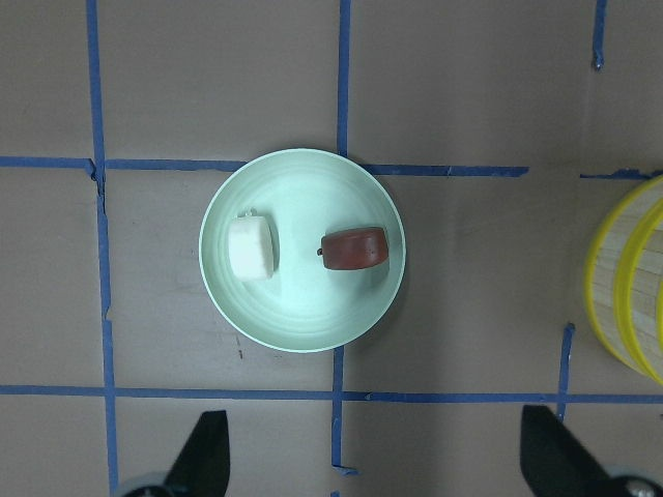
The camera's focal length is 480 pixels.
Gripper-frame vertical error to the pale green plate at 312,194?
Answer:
77 mm up.
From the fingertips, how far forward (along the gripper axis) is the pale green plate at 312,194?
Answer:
~325 mm.
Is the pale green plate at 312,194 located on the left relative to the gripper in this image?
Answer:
Yes.
